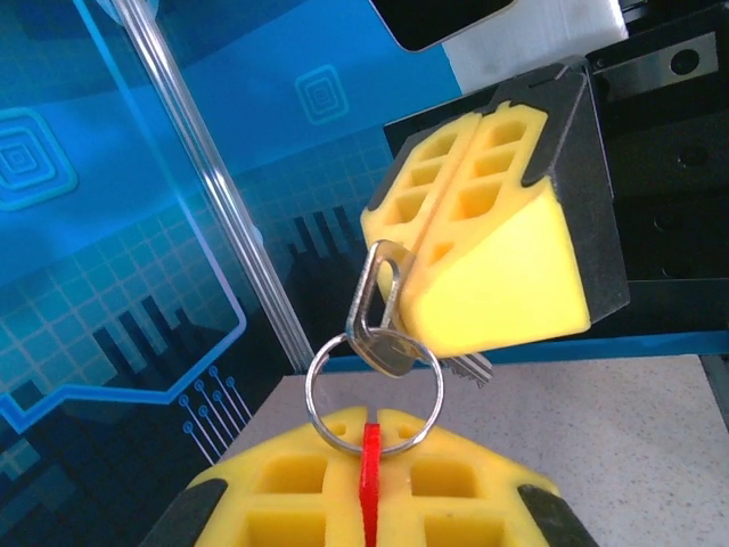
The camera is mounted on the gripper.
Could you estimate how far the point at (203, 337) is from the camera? Somewhere near 75.9 cm.
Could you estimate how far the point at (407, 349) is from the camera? 8.5 cm, roughly.
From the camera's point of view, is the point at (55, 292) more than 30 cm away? Yes.
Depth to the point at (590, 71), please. Its depth is about 11.6 cm.
